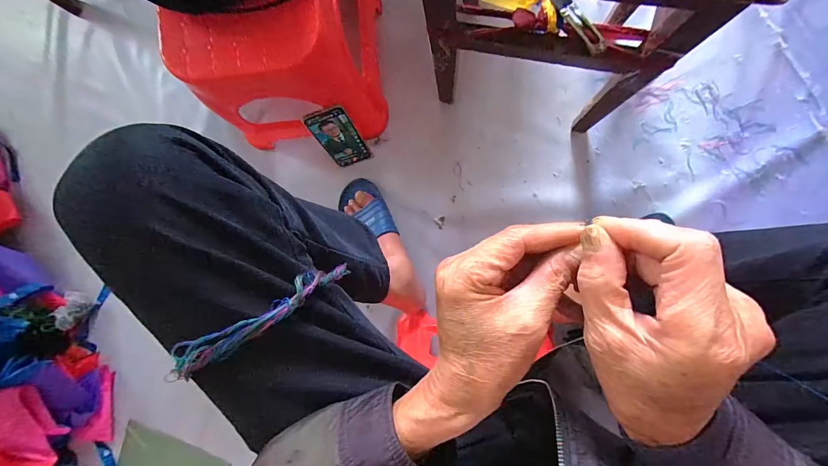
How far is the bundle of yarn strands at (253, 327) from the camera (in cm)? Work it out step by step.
Opposite edges: (170, 371), (349, 271)
Real size across the view ≈ 17.1 cm
Apparent size = √((349 - 170)² + (371 - 271)²) = 205 px
Focal length ≈ 350 px
Distance from the camera = focal length · real size / apparent size = 350 · 17.1 / 205 = 29.2 cm
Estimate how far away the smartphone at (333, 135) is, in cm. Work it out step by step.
Opposite edges: (320, 110), (354, 164)
Real size across the view ≈ 12.0 cm
Apparent size = √((354 - 320)² + (164 - 110)²) = 64 px
Distance from the camera = focal length · real size / apparent size = 350 · 12.0 / 64 = 65.6 cm
